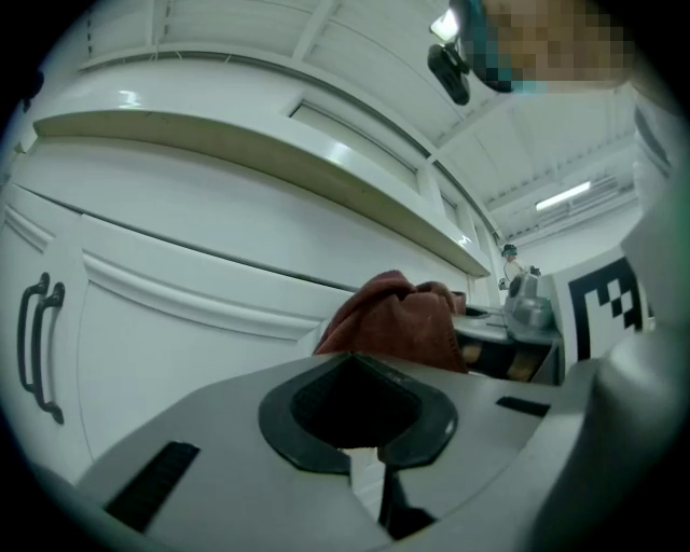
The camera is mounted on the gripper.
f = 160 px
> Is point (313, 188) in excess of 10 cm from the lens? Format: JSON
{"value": true}
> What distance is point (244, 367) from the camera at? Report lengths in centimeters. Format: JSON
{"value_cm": 9.6}
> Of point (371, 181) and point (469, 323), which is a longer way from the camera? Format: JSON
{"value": "point (371, 181)"}
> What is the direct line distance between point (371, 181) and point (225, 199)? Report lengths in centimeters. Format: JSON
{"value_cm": 13.6}
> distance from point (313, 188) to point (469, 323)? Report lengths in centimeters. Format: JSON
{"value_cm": 17.7}
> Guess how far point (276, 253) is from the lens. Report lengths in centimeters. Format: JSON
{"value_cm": 12.7}
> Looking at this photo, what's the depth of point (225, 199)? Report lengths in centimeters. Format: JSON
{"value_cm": 11.2}
